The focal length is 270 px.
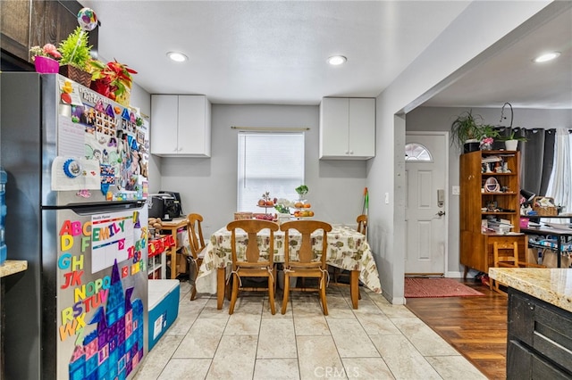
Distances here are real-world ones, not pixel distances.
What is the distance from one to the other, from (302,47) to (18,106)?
6.59ft

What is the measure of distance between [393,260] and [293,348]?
155cm

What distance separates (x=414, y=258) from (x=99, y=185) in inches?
157

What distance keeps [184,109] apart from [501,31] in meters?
3.38

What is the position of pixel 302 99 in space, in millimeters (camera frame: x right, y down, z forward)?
(233, -1279, 3764)

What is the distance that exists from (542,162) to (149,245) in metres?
5.35

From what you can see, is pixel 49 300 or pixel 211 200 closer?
pixel 49 300

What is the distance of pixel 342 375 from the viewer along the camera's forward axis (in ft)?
5.84

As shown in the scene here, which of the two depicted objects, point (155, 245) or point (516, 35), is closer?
point (516, 35)

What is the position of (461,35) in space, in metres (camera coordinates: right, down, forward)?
(1.26, -1.11, 1.91)

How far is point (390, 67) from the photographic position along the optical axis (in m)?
2.76

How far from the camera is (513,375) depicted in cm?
100

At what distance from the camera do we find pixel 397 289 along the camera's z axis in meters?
2.96

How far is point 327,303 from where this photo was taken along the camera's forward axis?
2926mm

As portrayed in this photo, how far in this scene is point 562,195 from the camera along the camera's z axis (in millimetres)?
3957

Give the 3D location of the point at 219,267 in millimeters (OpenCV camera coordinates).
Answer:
(-688, 798, 2758)

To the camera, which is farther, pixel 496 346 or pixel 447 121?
pixel 447 121

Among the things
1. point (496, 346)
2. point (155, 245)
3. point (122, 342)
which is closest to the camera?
point (122, 342)

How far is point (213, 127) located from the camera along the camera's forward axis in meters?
4.00

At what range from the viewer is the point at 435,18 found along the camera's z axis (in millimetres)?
1955

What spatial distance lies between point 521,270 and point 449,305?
2232mm

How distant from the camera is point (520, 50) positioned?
2.46 m

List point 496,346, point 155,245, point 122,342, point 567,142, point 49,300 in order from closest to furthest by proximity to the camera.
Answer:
1. point 49,300
2. point 122,342
3. point 496,346
4. point 155,245
5. point 567,142
